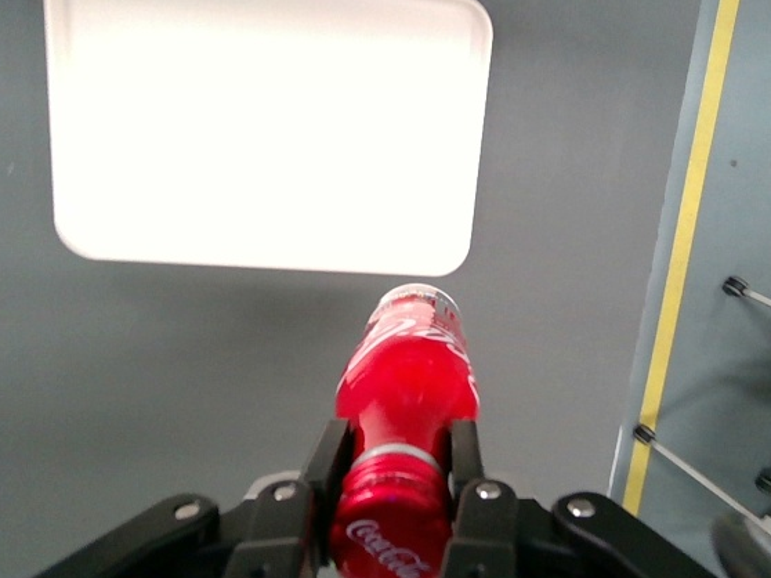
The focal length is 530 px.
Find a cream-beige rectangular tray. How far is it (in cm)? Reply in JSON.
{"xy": [256, 114], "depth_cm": 47.9}
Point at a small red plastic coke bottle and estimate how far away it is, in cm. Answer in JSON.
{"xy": [406, 386], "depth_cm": 15.7}
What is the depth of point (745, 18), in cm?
158.9
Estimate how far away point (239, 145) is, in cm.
48.2
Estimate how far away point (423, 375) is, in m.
0.162
